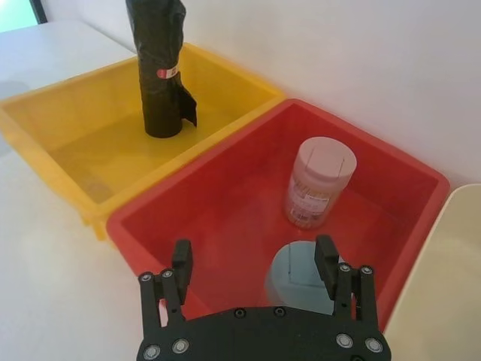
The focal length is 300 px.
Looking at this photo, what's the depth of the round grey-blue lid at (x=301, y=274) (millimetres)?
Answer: around 174 mm
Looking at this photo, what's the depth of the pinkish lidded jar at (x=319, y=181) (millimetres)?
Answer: around 242 mm
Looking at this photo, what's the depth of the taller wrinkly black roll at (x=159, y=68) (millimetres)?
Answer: around 294 mm
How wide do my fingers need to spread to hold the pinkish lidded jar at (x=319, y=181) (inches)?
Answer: around 1.8 in
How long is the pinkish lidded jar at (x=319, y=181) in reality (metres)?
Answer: around 0.089 m
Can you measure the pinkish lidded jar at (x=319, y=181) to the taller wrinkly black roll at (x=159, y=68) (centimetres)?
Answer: around 19.2 cm
